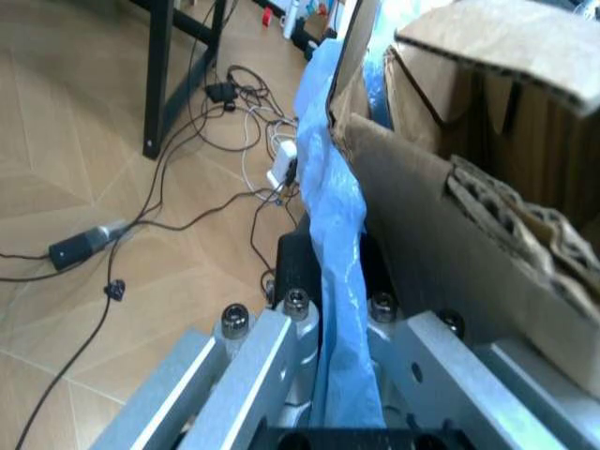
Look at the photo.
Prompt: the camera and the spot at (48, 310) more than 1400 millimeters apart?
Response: No

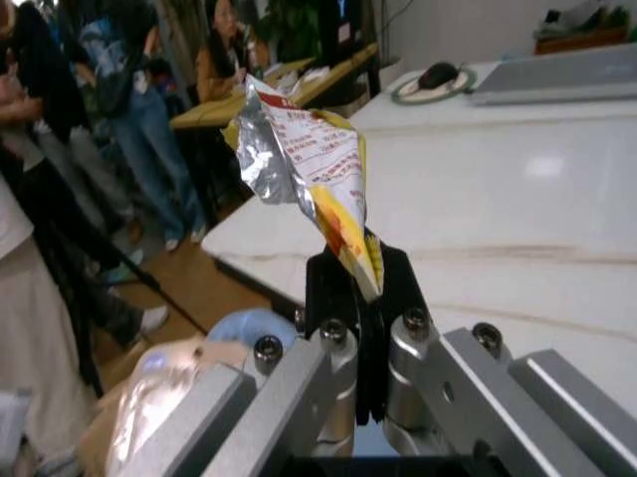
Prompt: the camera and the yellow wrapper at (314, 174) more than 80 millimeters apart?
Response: Yes

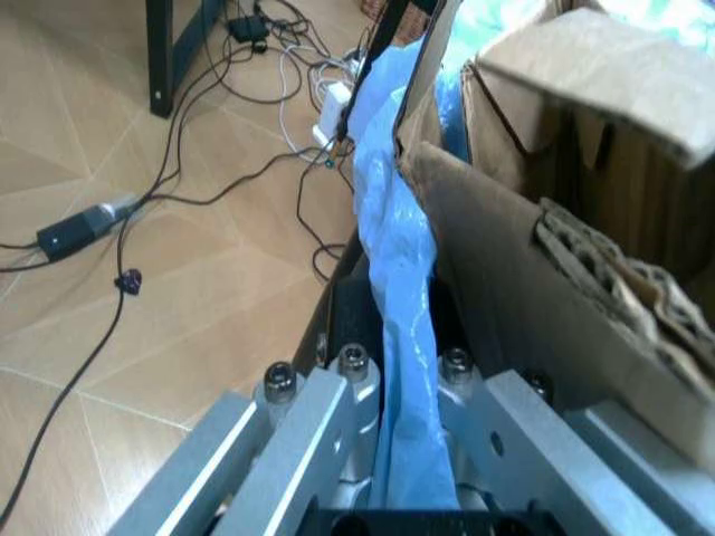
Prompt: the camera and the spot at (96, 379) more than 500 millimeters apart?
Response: Yes

